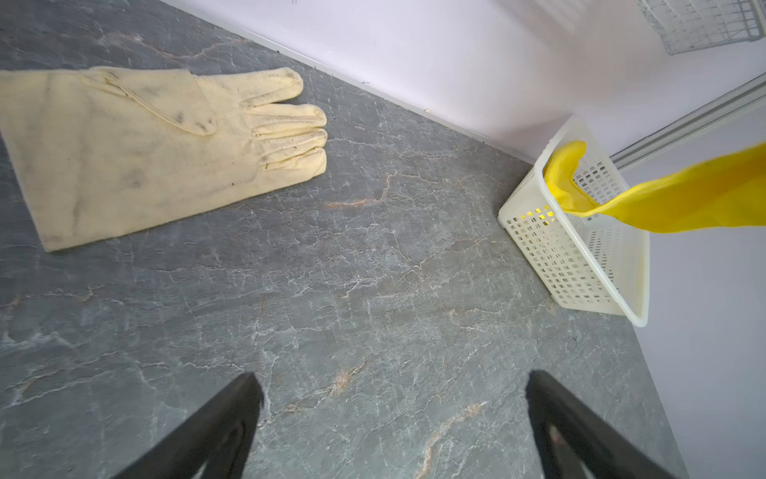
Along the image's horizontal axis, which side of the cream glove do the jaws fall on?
right
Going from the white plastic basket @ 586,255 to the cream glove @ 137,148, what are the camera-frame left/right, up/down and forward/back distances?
47.4 centimetres to the left, then 9.2 centimetres up, then 13.5 centimetres back
